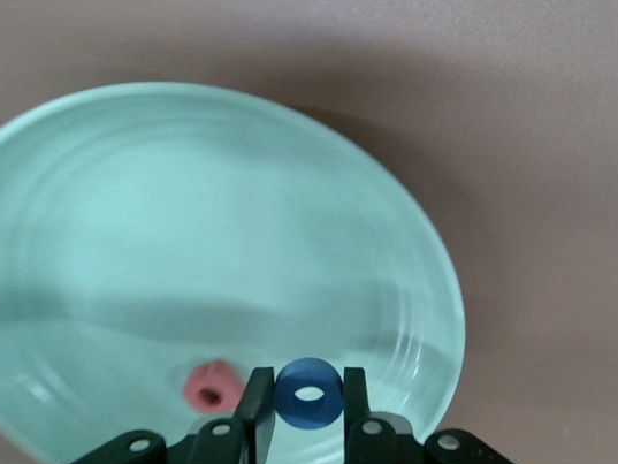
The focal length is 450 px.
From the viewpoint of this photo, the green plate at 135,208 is 0.174 metres away.
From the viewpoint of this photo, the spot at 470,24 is 0.140 metres away.
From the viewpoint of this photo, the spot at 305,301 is 0.186 metres away.
